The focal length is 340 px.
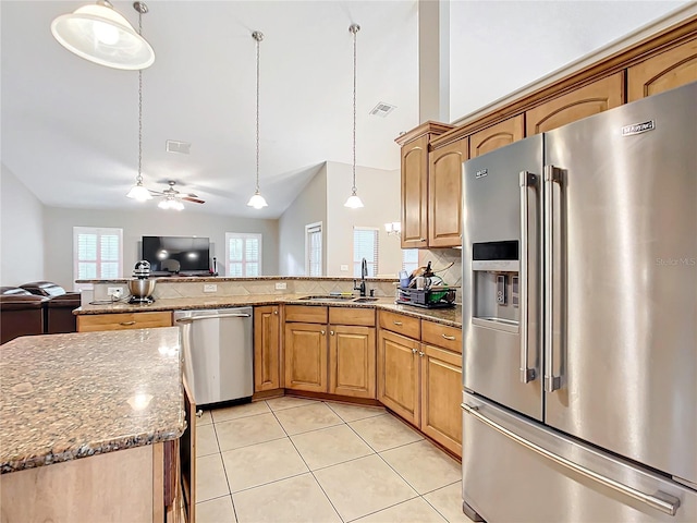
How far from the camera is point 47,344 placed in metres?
1.48

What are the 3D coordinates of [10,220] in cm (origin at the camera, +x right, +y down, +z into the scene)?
(-571, -69, 579)

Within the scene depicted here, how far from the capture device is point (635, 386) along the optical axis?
1.07 m

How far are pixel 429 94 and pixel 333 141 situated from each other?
2747 mm

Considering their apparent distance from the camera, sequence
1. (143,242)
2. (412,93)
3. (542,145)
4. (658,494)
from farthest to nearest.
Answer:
(143,242), (412,93), (542,145), (658,494)

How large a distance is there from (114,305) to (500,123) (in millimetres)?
3159

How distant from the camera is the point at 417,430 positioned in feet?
8.32

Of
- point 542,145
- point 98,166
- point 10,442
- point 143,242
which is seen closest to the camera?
point 10,442

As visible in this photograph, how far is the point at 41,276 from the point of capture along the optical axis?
7.40 metres

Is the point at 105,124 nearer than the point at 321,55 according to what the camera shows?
No

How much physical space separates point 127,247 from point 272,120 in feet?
18.6

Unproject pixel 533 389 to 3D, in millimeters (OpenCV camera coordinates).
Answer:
(736, 510, 1366)

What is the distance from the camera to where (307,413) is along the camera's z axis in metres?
2.88

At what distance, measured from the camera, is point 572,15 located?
2961mm

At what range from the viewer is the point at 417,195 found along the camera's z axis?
2830 mm

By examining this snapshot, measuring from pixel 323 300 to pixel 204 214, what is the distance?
22.5ft

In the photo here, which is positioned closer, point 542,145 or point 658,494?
point 658,494

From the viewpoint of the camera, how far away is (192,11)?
3184 millimetres

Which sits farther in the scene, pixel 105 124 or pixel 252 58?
pixel 105 124

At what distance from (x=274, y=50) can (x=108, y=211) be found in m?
6.73

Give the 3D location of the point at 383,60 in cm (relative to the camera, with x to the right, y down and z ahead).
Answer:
(41, -232, 395)

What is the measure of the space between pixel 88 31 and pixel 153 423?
1750 mm

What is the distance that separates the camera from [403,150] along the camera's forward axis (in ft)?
9.96
